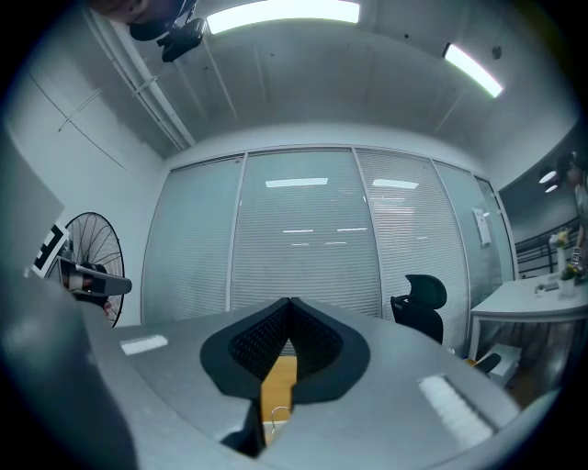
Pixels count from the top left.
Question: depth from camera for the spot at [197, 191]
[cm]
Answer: The depth is 118.9 centimetres.

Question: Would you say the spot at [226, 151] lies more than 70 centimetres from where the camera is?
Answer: yep

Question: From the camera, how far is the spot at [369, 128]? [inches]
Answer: Looks like 51.8 inches.

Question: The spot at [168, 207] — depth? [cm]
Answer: Approximately 116.5 centimetres.

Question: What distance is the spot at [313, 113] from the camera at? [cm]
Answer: Roughly 142.9 centimetres.

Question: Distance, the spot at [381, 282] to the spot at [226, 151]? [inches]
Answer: 74.2 inches

